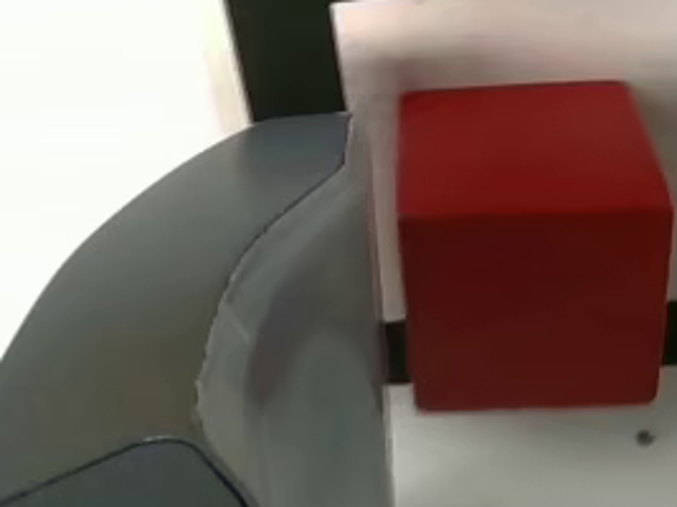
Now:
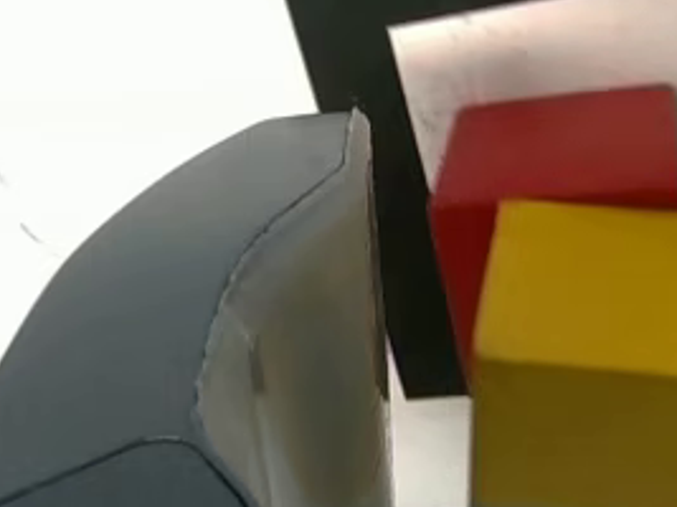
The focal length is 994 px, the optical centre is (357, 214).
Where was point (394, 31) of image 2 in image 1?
[338, 8]
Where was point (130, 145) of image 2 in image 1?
[14, 115]
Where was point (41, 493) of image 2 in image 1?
on the gripper
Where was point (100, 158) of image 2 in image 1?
out of view
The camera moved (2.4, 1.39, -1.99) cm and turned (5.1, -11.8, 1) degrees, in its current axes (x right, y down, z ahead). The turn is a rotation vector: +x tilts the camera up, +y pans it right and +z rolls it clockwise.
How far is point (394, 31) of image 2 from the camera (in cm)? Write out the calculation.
In image 1: (338, 8)
Lens distortion: small
With the camera's turn undone = (338, 8) rotated by (-5.1, 11.8, -1) degrees = (541, 95)
Parallax in x = 541 - 394 = 147 px
Pixels from centre = 541 - 357 = 184 px
Depth = (focal length * move right - pixels from centre * move ahead) / parallax = (994 * 2.4 - 184 * (-1.99)) / 147 = (2385.6 - (-366.16)) / 147 = 2751.76 / 147 = 18.7 cm
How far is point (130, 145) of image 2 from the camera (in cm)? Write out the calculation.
In image 1: (14, 115)
Lens distortion: small
With the camera's turn undone = (14, 115) rotated by (-5.1, 11.8, -1) degrees = (231, 211)
Parallax in x = 231 - 130 = 101 px
Pixels from centre = 231 - 357 = -126 px
Depth = (focal length * move right - pixels from centre * move ahead) / parallax = (994 * 2.4 - (-126) * (-1.99)) / 101 = (2385.6 - 250.74) / 101 = 2134.86 / 101 = 21.1 cm
